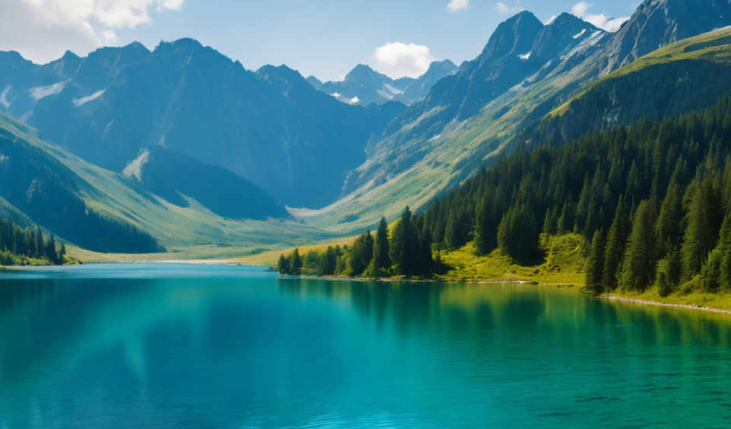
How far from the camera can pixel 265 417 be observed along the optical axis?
43.0m

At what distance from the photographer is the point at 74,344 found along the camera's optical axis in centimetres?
7418

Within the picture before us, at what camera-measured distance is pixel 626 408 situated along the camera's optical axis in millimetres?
45046

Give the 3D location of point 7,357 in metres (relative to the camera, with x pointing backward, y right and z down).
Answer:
(-62.74, -35.32, 14.10)

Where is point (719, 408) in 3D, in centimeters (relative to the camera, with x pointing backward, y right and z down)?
(-4430, 2196, 1240)

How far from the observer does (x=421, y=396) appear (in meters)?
50.2

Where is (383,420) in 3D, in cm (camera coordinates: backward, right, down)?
(-4271, 94, 1320)

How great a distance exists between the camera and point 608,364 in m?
62.8

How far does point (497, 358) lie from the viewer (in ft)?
220

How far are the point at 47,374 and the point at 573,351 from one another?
50699mm

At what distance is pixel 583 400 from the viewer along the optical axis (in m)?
47.7

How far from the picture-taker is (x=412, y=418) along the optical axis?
43.1 metres

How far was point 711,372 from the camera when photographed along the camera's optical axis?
57265mm
